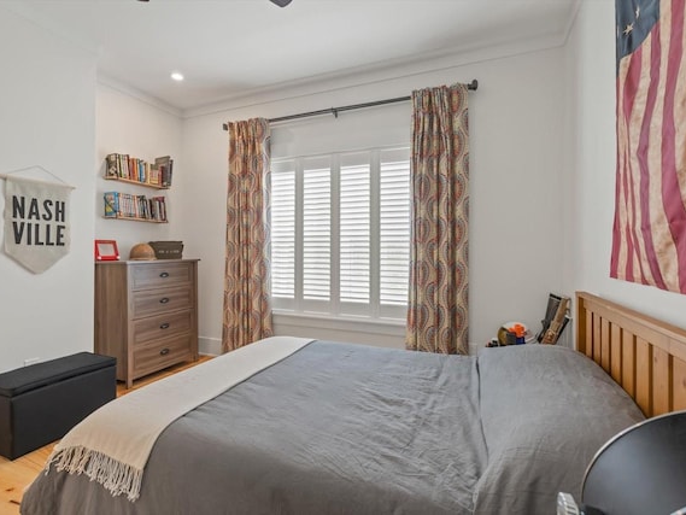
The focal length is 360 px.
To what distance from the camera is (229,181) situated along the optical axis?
151 inches

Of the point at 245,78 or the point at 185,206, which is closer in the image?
the point at 245,78

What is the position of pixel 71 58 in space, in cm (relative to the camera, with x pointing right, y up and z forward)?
(-212, 155, 272)

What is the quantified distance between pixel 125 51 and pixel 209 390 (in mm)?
3055

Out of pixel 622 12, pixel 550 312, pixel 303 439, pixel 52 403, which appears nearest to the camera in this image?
pixel 303 439

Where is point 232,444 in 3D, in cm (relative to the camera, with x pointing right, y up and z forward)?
(-35, -58, 110)

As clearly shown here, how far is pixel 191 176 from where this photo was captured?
4194 mm

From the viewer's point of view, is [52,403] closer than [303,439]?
No

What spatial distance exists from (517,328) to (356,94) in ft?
8.30

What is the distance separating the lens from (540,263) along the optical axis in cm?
293

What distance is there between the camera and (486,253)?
10.0 feet

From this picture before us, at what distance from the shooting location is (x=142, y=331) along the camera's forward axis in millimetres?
3247

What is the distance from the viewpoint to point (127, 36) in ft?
9.19

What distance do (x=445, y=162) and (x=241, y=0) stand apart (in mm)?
1921

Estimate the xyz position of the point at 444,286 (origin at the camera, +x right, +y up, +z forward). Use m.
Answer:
(0.85, -0.24, 3.03)

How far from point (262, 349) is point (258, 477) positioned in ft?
3.70

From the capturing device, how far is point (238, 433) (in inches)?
45.4

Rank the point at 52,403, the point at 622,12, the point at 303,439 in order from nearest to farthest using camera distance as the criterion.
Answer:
the point at 303,439 < the point at 622,12 < the point at 52,403

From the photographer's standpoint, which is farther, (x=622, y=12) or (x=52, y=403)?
(x=52, y=403)

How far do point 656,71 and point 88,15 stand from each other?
11.0 feet

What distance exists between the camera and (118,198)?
11.3ft

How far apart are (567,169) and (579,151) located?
380 millimetres

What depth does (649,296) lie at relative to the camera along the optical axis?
1.30m
